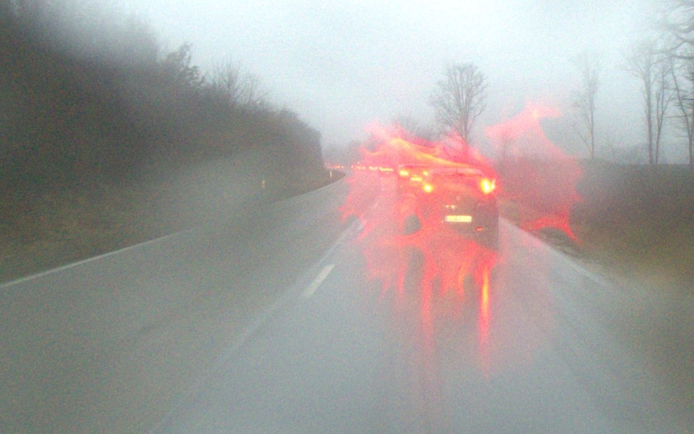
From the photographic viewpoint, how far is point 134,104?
3567 cm

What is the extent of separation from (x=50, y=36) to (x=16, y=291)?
16.2 m

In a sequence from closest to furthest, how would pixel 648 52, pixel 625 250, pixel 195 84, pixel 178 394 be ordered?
pixel 178 394 → pixel 625 250 → pixel 648 52 → pixel 195 84

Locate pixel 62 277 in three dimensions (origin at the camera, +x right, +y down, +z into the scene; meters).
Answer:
(-3.92, 0.79, 14.21)

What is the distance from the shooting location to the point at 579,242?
1926cm

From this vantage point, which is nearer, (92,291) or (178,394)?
(178,394)

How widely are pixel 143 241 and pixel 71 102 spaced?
9.78 metres

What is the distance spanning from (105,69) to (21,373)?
25.8 m

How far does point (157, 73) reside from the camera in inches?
1513

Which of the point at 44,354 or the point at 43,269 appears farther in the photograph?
the point at 43,269

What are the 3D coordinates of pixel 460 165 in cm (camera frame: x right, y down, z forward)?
(218, -92, 1872)

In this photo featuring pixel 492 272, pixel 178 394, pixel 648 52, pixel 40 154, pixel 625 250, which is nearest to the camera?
pixel 178 394

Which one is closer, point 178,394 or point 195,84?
point 178,394

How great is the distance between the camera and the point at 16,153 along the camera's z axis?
24.4 meters

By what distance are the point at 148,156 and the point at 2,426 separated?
3109 cm

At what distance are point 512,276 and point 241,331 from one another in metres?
9.96

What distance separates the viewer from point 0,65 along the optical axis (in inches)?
947

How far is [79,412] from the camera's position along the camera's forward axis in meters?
6.41

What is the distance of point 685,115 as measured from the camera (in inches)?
1089

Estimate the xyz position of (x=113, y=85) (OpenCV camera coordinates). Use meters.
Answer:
(-7.56, -4.11, 32.94)

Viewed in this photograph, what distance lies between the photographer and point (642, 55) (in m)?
30.3

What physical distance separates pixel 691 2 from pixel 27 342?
977 inches

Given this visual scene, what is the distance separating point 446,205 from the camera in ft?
61.1
